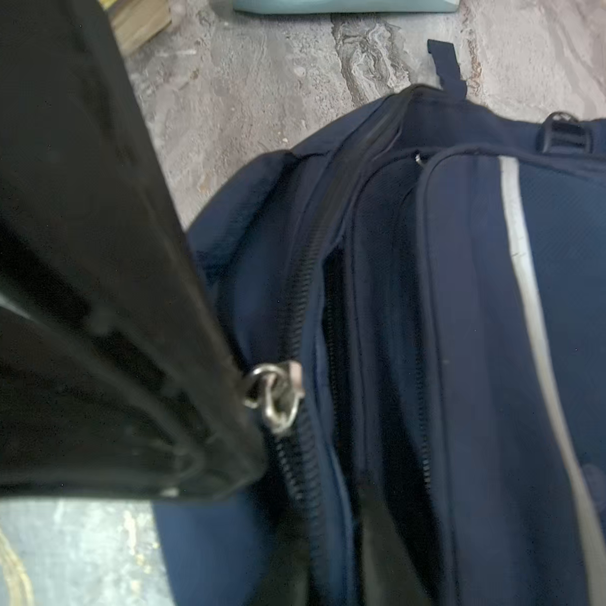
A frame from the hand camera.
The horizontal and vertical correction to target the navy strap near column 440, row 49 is 10.1 cm to the right and 13.8 cm up.
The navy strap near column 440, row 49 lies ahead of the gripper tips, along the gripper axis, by 31.1 cm.
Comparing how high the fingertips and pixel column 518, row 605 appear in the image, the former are higher.
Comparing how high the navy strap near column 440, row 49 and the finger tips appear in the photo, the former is higher.
